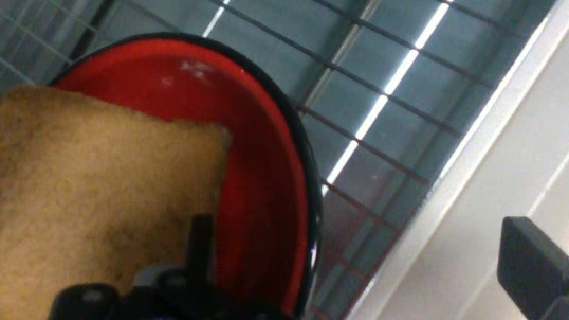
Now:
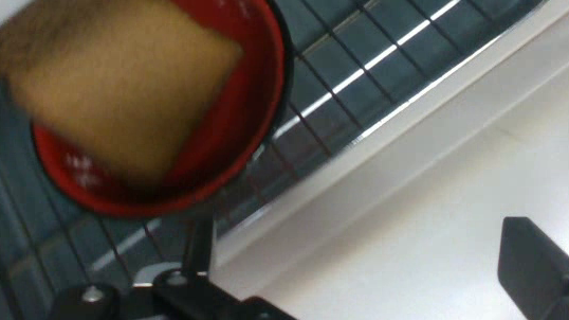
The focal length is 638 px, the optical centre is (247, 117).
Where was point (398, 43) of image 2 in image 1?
[417, 47]
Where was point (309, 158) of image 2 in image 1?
[363, 232]
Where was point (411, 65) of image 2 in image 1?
[450, 70]
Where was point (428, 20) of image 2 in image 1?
[446, 3]
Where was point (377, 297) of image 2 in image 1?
out of view
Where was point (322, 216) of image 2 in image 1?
[413, 313]
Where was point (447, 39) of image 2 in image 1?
[480, 19]
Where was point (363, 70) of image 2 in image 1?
[387, 95]
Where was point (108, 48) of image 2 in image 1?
[52, 197]
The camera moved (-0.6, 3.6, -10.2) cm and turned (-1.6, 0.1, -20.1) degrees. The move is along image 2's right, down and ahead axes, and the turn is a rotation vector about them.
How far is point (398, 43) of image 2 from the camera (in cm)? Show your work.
Match in image 1: (417, 47)
Lens distortion: small
Corrected for the turn = (417, 47) rotated by (1.6, -0.1, 20.1) degrees = (433, 92)
Parallax in y = 92 − 43 = 49 px
Pixels from centre = 92 − 117 = -25 px
Depth = (focal length × move down − pixels from centre × move ahead) / parallax = (638 × 3.6 − (-25) × (-10.2)) / 49 = (2296.8 − 255) / 49 = 2041.8 / 49 = 41.7 cm
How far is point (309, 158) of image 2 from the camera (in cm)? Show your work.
Match in image 1: (363, 232)
Lens distortion: small
Corrected for the turn = (363, 232) rotated by (1.6, -0.1, 20.1) degrees = (318, 246)
Parallax in y = 246 − 158 = 88 px
Pixels from centre = 246 − 117 = 129 px
Depth = (focal length × move down − pixels from centre × move ahead) / parallax = (638 × 3.6 − 129 × (-10.2)) / 88 = (2296.8 − (-1315.8)) / 88 = 3612.6 / 88 = 41.1 cm
